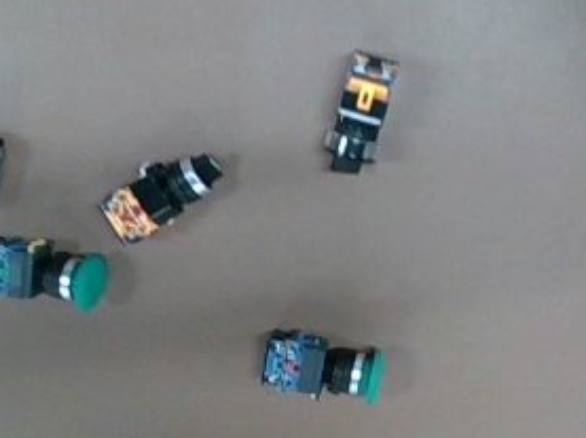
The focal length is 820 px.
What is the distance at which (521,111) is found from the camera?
0.527m

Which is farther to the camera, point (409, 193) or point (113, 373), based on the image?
point (113, 373)

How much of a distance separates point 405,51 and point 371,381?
219mm

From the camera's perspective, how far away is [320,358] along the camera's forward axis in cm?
54.9

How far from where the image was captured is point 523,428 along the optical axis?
568 mm

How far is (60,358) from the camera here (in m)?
0.600

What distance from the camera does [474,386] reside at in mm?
566

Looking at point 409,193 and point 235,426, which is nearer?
point 409,193

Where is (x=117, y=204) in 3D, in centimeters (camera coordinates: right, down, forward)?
(-11.1, -0.9, 54.6)

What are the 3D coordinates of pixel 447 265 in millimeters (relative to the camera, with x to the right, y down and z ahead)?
(106, 32, 552)

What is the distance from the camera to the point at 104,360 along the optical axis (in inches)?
23.47

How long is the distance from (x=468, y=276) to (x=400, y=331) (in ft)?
0.200

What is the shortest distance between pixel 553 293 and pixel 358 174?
6.18 inches

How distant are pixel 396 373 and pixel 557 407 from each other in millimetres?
118

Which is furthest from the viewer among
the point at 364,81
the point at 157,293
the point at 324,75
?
the point at 157,293

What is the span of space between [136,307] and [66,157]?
0.111 meters

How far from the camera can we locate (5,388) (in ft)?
1.999

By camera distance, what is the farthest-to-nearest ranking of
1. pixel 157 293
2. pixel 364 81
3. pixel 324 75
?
pixel 157 293
pixel 324 75
pixel 364 81

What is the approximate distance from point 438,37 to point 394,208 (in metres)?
0.116

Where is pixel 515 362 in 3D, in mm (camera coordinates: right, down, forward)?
(156, 101, 559)

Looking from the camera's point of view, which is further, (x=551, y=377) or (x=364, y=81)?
(x=551, y=377)

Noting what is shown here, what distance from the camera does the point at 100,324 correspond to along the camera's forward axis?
59.1 cm

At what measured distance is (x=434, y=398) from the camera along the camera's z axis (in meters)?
0.572
